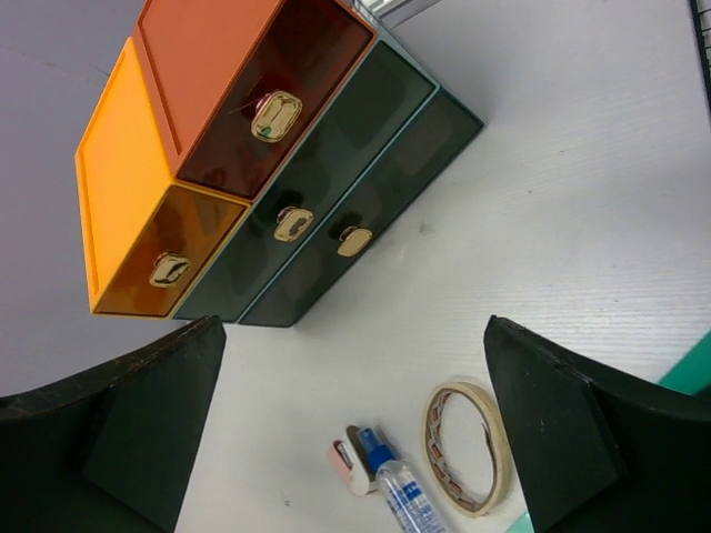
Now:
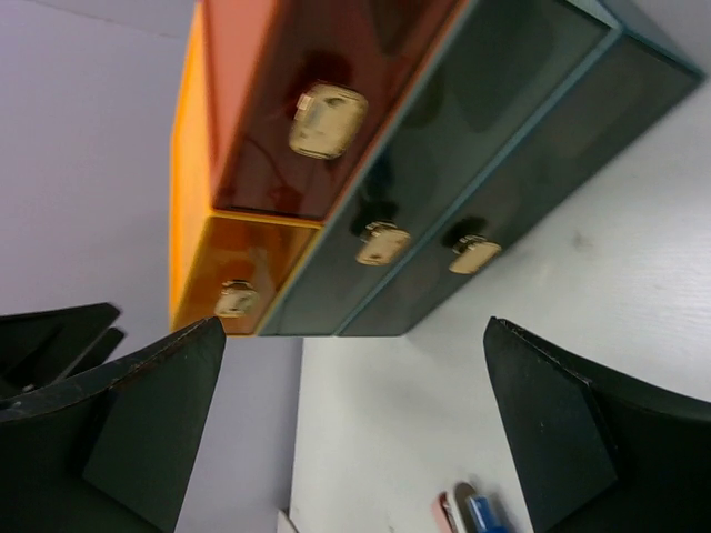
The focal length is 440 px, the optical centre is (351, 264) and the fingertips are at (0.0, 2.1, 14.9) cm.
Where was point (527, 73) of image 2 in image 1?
[390, 109]
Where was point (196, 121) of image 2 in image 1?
[130, 123]
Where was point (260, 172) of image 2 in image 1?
[215, 152]
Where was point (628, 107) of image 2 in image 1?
[446, 139]
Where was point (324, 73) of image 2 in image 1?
[277, 83]
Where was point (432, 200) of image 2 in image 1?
[326, 196]
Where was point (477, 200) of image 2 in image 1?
[356, 197]
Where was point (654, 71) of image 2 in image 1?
[458, 118]
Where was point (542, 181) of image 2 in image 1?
[396, 190]
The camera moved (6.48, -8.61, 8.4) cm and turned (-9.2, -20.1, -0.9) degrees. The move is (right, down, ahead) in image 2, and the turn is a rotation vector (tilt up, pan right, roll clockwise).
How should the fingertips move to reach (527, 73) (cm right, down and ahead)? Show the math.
In image 1: (390, 109)
Lens distortion: small
Corrected for the turn = (390, 109) rotated by (9.2, 20.1, 0.9) degrees = (572, 3)
Disparity in y = 3 - 73 = -70 px
Pixels from centre = 3 - 264 = -261 px
Depth = (focal length * move down - pixels from centre * move ahead) / disparity = (440 * (-8.61) - (-261) * 8.4) / (-70) = (-3788.4 - (-2192.4)) / (-70) = -1596 / (-70) = 22.8 cm
Right of the camera ~ 9.3 cm
Down from the camera ~ -10.1 cm
From the fingertips = (right, down, depth) - fingertips = (9.3, -10.1, 22.8) - (0.0, 2.1, 14.9) = (9.3, -12.2, 7.9) cm
Between the fingers? no
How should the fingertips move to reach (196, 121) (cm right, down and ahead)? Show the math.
In image 1: (130, 123)
Lens distortion: small
Corrected for the turn = (130, 123) rotated by (9.2, 20.1, 0.9) degrees = (295, 57)
Disparity in x = 295 - 196 = 99 px
Pixels from centre = 295 - 351 = -56 px
Depth = (focal length * move right - pixels from centre * move ahead) / disparity = (440 * 6.48 - (-56) * 8.4) / 99 = (2851.2 - (-470.4)) / 99 = 3321.6 / 99 = 33.6 cm
Right of the camera ~ -12.0 cm
Down from the camera ~ -11.0 cm
From the fingertips = (right, down, depth) - fingertips = (-12.0, -11.0, 33.6) - (0.0, 2.1, 14.9) = (-12.0, -13.1, 18.7) cm
Between the fingers? no
